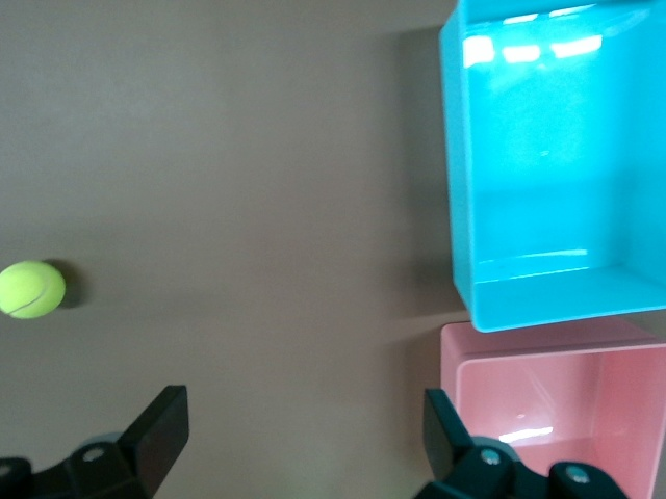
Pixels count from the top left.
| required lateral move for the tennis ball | Left |
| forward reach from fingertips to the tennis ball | 28.7 cm |
